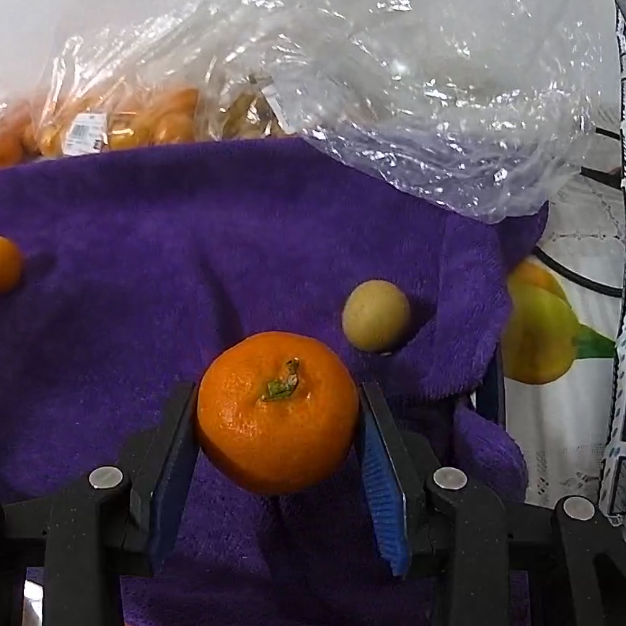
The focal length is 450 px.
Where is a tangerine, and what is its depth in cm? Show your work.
Location: (278, 402)
Edge pixels: (198, 409), (357, 417)
Size in the image = √((357 − 198)² + (417 − 409)²) = 159 px
Real size ≈ 3.8 cm
Distance = focal length × real size / size in the image = 450 × 3.8 / 159 = 10.8 cm
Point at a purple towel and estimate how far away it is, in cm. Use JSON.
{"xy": [159, 256], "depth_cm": 22.0}
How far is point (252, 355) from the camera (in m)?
0.109
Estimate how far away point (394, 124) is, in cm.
19.2
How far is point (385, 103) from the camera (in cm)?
20.1
